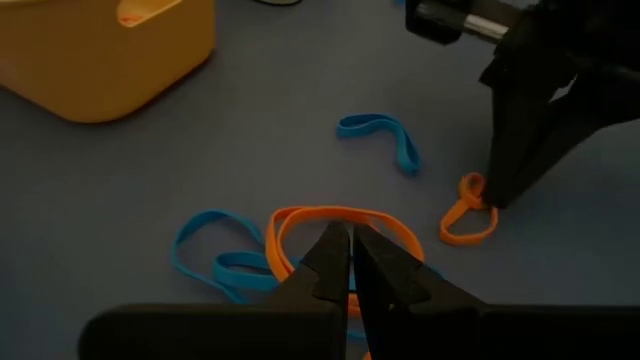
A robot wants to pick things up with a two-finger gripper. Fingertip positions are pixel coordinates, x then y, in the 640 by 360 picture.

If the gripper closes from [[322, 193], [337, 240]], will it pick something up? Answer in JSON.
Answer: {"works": true}

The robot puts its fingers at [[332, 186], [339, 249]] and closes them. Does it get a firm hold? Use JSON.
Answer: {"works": true}

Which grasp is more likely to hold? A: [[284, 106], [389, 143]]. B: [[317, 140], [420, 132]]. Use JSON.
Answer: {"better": "B", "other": "slips"}

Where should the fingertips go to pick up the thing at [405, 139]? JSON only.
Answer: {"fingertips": [[322, 111], [448, 174]]}

